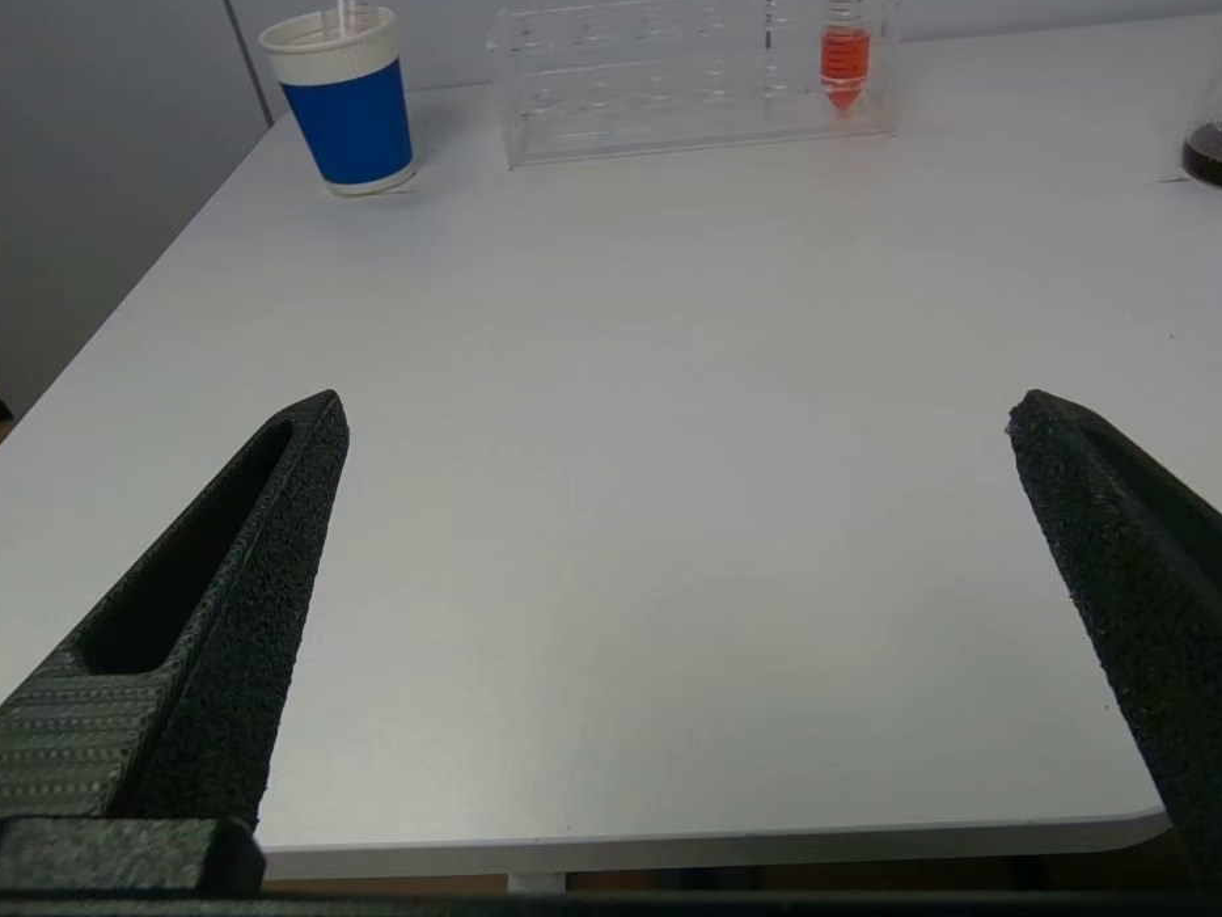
Based on the photo, the length of the blue paper cup is estimated at 3.7 inches.
A gripper closing on the blue paper cup needs an opening of about 2.6 inches.
